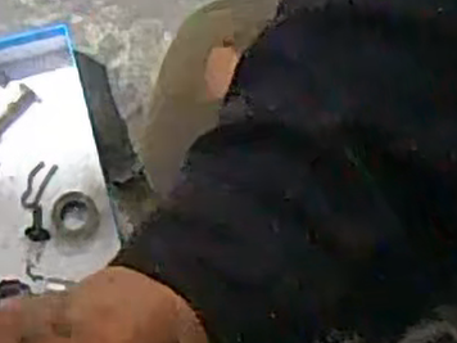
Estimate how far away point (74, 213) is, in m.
0.766
